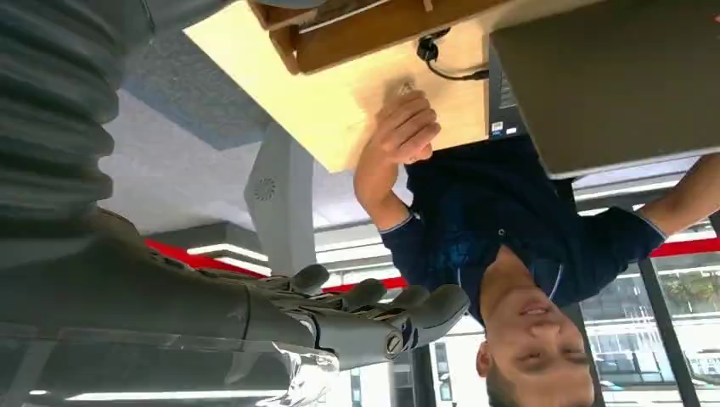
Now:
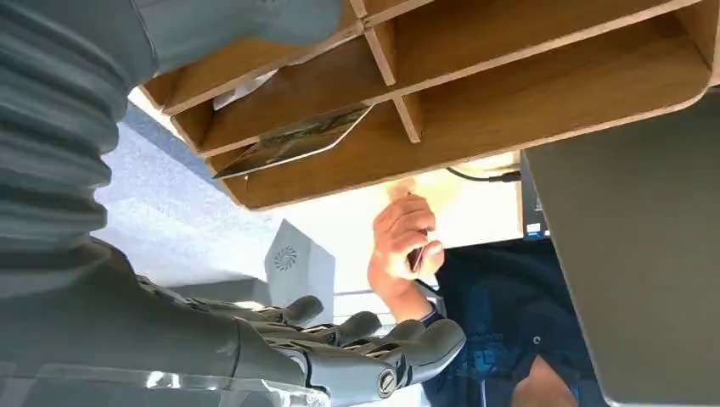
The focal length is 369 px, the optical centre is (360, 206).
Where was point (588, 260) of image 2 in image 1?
[543, 108]
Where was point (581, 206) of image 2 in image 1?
[539, 77]
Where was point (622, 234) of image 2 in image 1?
[567, 90]
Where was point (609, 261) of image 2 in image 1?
[557, 107]
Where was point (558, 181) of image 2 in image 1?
[522, 62]
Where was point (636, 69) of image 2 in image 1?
out of view
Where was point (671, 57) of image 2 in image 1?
out of view
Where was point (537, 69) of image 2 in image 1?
out of view
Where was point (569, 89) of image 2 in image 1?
out of view
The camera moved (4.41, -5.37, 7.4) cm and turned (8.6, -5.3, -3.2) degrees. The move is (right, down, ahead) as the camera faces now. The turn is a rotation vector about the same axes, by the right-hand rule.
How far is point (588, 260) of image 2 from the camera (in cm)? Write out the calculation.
In image 1: (543, 108)
Lens distortion: small
Corrected for the turn = (543, 108) rotated by (-8.6, 5.3, 3.2) degrees = (586, 173)
Parallax in y = 173 - 260 = -87 px
Pixels from centre = 173 - 206 = -33 px
Depth = (focal length * move down - pixels from centre * move ahead) / parallax = (369 * (-5.37) - (-33) * 7.4) / (-87) = (-1981.53 - (-244.2)) / (-87) = -1737.33 / (-87) = 20.0 cm
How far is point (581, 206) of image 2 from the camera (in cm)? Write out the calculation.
In image 1: (539, 77)
Lens distortion: small
Corrected for the turn = (539, 77) rotated by (-8.6, 5.3, 3.2) degrees = (581, 143)
Parallax in y = 143 - 206 = -63 px
Pixels from centre = 143 - 206 = -63 px
Depth = (focal length * move down - pixels from centre * move ahead) / parallax = (369 * (-5.37) - (-63) * 7.4) / (-63) = (-1981.53 - (-466.2)) / (-63) = -1515.33 / (-63) = 24.1 cm
